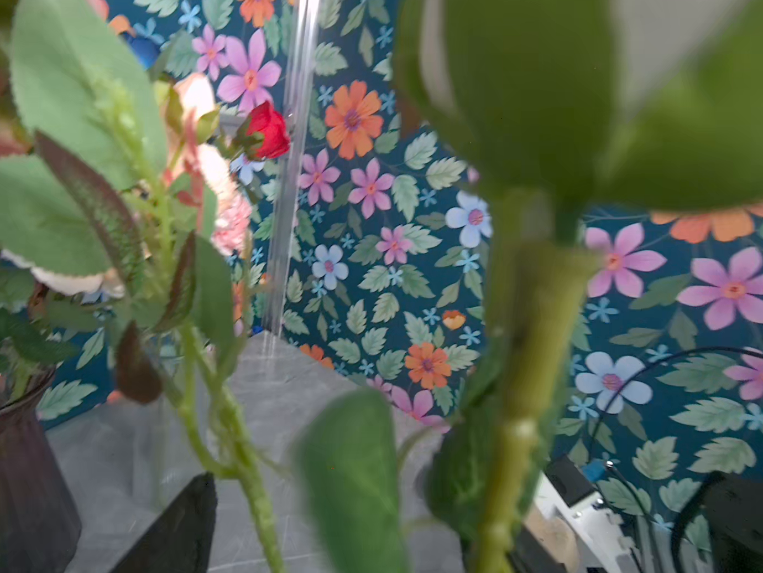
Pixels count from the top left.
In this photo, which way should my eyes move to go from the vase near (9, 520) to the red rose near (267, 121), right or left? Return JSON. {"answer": "right"}
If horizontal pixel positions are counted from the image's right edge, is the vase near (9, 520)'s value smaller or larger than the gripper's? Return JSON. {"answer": "larger"}
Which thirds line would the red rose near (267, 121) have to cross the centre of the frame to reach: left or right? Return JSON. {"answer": "right"}
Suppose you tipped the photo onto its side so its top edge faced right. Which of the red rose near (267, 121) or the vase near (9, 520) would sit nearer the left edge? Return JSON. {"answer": "the vase"}
